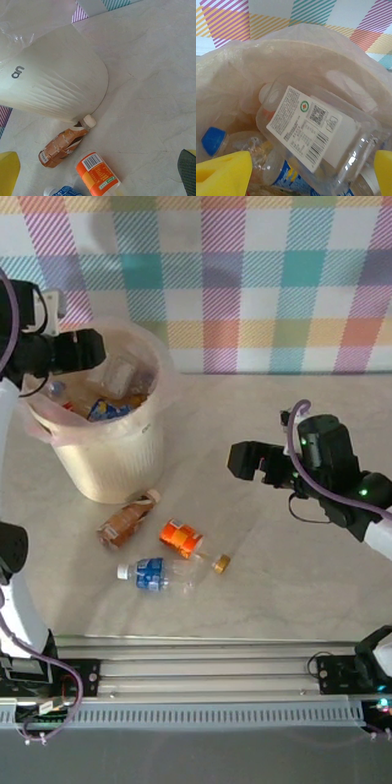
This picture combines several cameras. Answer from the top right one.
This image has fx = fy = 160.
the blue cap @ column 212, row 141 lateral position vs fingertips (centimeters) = left 11
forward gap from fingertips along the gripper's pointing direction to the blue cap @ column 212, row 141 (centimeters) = 7
